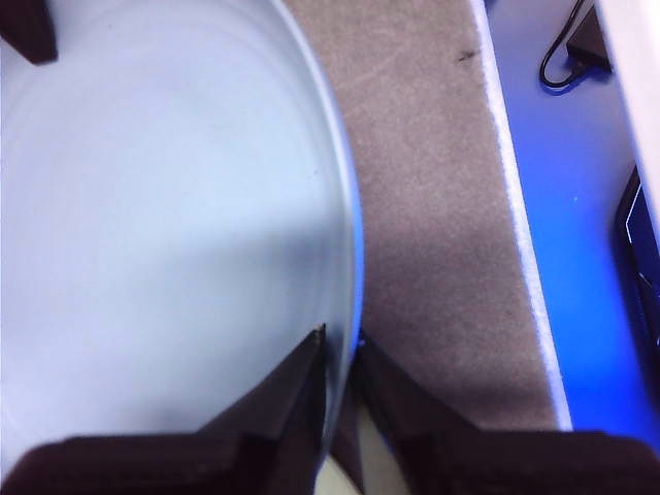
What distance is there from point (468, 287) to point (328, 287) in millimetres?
82

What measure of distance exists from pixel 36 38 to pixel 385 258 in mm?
186

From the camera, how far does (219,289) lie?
187 mm

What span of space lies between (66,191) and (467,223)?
18.1 cm

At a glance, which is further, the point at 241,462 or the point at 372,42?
the point at 372,42

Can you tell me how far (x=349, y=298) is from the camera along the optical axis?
0.491ft

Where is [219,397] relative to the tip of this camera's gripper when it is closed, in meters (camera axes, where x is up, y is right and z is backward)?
(-0.031, -0.045, -0.047)

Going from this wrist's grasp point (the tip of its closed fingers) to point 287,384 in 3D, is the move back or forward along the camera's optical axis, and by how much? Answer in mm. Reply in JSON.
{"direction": "back", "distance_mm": 36}

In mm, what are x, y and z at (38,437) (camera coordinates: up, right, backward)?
(-79, -124, -195)

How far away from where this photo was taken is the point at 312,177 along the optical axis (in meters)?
0.17

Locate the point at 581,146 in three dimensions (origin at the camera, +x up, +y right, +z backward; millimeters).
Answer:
(209, 502, -972)

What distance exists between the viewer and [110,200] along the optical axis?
0.665ft

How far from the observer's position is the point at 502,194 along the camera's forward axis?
0.21m

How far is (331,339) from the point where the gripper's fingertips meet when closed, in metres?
0.02

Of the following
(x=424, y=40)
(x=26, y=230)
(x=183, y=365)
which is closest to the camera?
(x=183, y=365)

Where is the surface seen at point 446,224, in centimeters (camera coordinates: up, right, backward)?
(1.1, 5.2, -22.5)

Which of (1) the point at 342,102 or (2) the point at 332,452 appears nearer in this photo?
(2) the point at 332,452

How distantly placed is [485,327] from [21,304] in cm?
20.7

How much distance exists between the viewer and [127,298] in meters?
0.20

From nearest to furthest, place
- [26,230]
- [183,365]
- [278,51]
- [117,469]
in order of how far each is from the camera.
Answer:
[117,469], [278,51], [183,365], [26,230]

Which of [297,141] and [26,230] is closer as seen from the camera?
[297,141]

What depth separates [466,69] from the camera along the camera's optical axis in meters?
0.23

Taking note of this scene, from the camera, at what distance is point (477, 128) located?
0.735ft

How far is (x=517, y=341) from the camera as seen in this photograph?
0.674ft

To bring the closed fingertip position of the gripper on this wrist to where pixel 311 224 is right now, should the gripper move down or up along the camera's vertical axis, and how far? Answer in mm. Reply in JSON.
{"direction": "up", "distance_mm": 36}

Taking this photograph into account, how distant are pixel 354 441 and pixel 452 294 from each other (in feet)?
0.27

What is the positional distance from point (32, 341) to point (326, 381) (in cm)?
14.7
